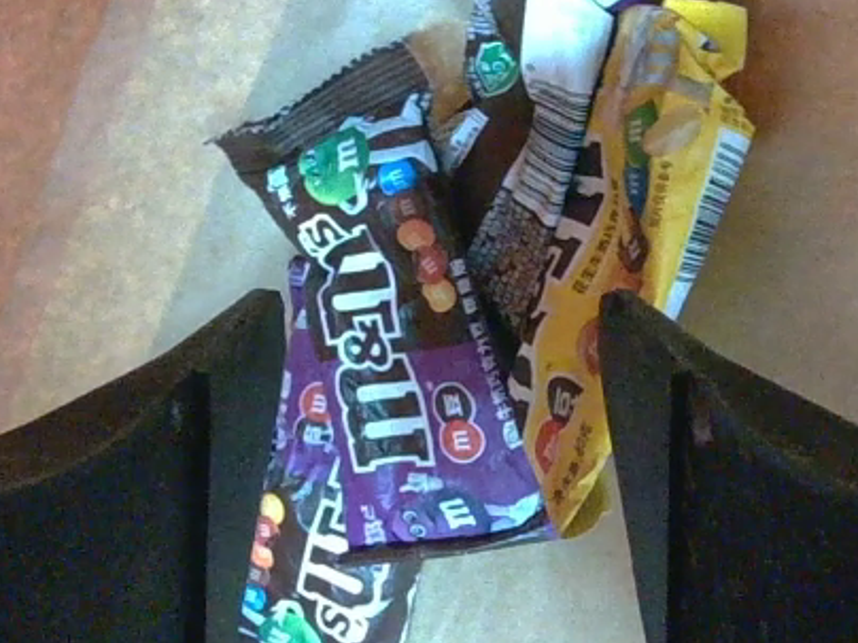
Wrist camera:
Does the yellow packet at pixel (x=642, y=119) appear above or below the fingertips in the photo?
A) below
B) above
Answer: B
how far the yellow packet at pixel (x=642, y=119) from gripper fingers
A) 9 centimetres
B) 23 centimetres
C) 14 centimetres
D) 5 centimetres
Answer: D
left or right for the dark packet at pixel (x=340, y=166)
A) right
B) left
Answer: B
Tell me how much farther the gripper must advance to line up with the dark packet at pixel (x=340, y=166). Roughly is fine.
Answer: 6 centimetres
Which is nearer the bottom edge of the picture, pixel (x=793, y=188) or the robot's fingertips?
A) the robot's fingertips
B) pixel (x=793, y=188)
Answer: A
